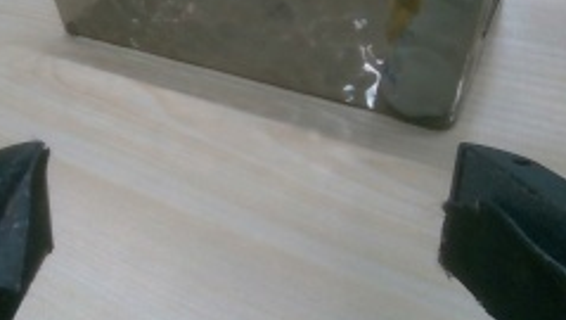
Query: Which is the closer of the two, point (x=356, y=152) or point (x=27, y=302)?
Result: The closer one is point (x=27, y=302).
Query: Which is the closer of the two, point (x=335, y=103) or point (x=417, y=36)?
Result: The closer one is point (x=417, y=36).
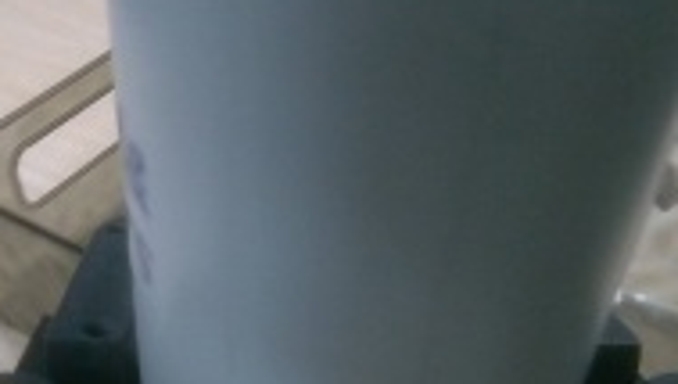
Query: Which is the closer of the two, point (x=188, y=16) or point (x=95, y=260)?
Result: The closer one is point (x=188, y=16).
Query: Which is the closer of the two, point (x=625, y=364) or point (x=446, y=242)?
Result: The closer one is point (x=446, y=242).
